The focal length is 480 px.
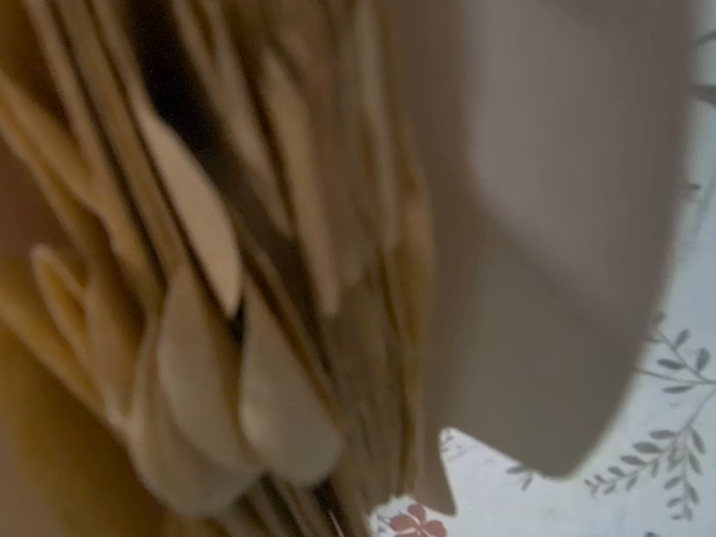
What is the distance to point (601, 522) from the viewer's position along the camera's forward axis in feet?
0.509

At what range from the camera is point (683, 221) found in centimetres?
15.3

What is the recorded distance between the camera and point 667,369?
0.155 meters

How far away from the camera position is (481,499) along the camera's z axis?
5.86 inches

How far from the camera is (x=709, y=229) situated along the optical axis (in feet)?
0.506

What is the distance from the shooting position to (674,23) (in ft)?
0.447

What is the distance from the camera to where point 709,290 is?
155 millimetres
